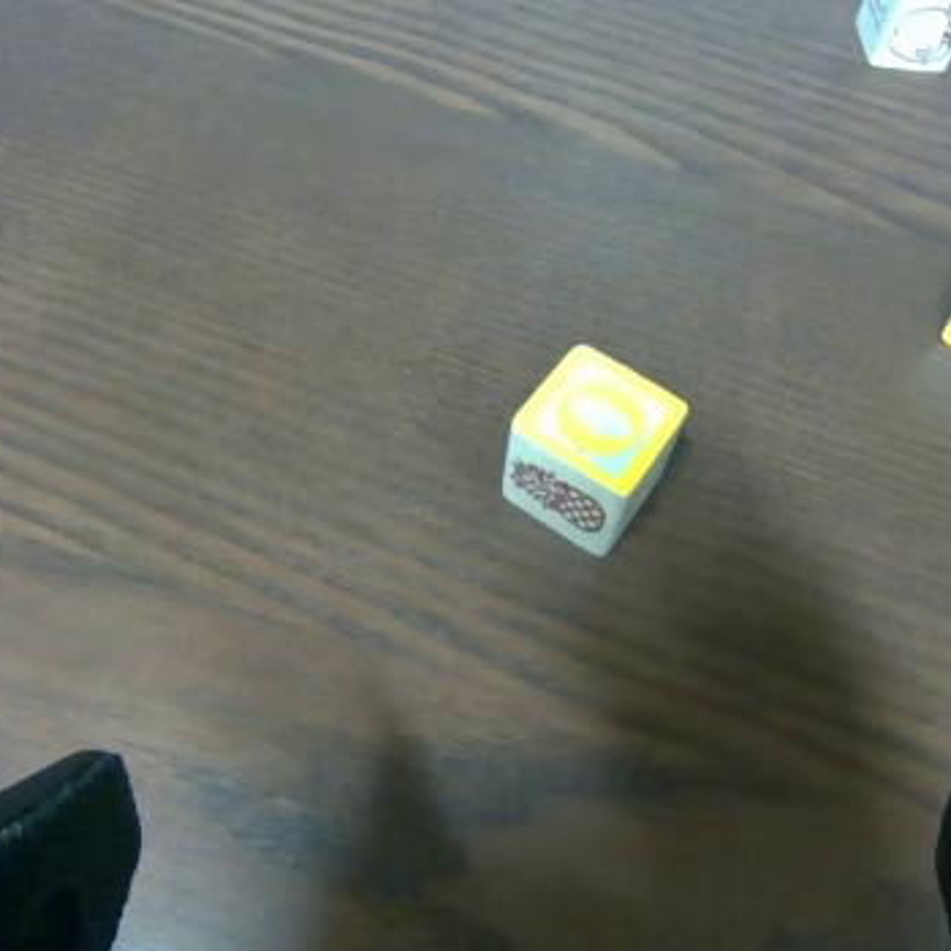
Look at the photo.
Question: After img = np.fliplr(img), which side of the yellow block at pixel (599, 417) is the cream cube at pixel (925, 50) on, left or right?
[A] left
[B] right
Answer: A

Question: Consider two statements: the cream cube at pixel (925, 50) is to the right of the yellow block at pixel (599, 417), and the cream cube at pixel (925, 50) is to the left of the yellow block at pixel (599, 417). Which statement fails, the second claim or the first claim?
[A] the second claim
[B] the first claim
Answer: A

